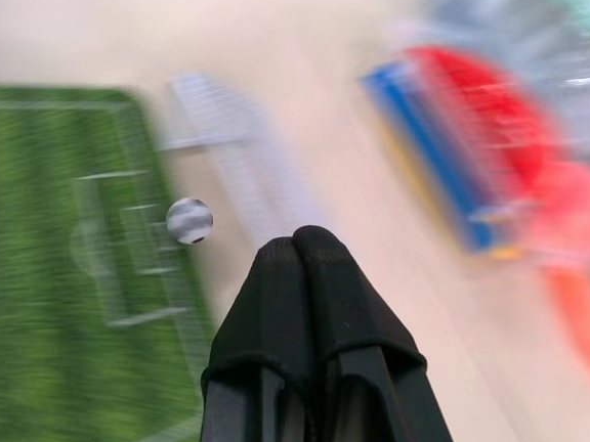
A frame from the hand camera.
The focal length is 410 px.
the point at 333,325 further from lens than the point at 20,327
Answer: no
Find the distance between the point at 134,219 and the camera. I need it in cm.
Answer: about 18.5 cm
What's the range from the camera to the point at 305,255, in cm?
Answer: about 8.0 cm
